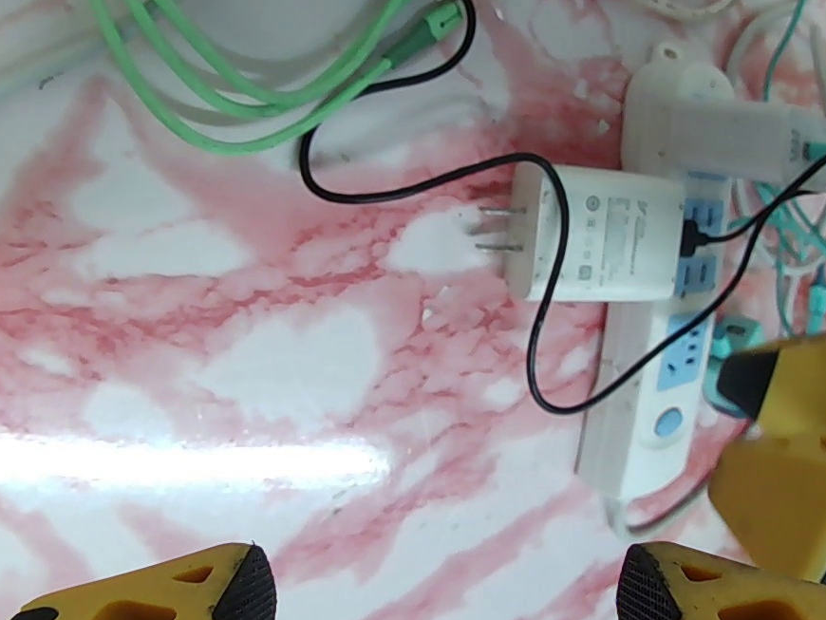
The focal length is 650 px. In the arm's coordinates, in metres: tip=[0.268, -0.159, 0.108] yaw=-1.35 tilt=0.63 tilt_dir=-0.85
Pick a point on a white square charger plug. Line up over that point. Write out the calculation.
White square charger plug: pixel (603, 236)
Spot straight below the gripper: (216, 361)
Error right in the image ≈ 0.121 m
Error up in the image ≈ 0.031 m
Image right, in the arm's axes = (cos(yaw), sin(yaw)) = (cos(-1.35), sin(-1.35)) = (0.219, -0.976)
Image up, in the arm's axes = (-sin(yaw), cos(yaw)) = (0.976, 0.219)
Move = error right × image right + error up × image up = 0.121 × (0.219, -0.976) + 0.031 × (0.976, 0.219) = (0.057, -0.111) m
New position = tip + move = (0.268, -0.159) + (0.057, -0.111) = (0.325, -0.270) m
Length of the move = √(0.057² + (-0.111)²) = 0.125 m
Lined up already (within 0.02 m)? 0.125 ≥ 0.02, so no
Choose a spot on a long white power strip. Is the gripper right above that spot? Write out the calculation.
Long white power strip: pixel (659, 390)
Spot straight below the gripper: (216, 361)
Error right in the image ≈ 0.172 m
Error up in the image ≈ -0.039 m
Image right, in the arm's axes = (cos(yaw), sin(yaw)) = (cos(-1.35), sin(-1.35)) = (0.219, -0.976)
Image up, in the arm's axes = (-sin(yaw), cos(yaw)) = (0.976, 0.219)
Move = error right × image right + error up × image up = 0.172 × (0.219, -0.976) + (-0.039) × (0.976, 0.219) = (0.000, -0.176) m
New position = tip + move = (0.268, -0.159) + (0.000, -0.176) = (0.268, -0.335) m
Length of the move = √(0.000² + (-0.176)²) = 0.176 m
Lined up (within 0.02 m)? 0.176 ≥ 0.02, so no
